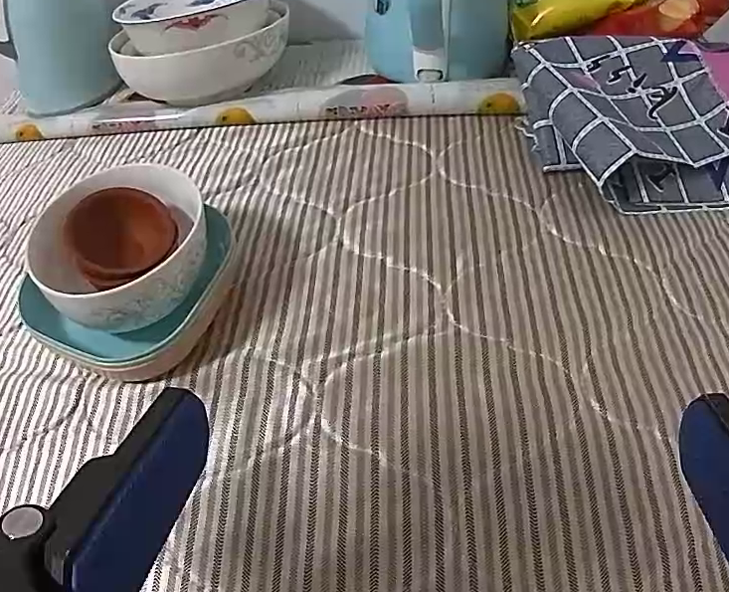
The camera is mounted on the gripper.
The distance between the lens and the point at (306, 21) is 0.677 m.
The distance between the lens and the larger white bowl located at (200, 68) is 0.521 m.
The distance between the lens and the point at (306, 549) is 0.287 m.
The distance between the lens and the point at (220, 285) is 0.377 m.
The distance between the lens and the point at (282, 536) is 0.293 m.
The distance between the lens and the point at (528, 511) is 0.289 m.
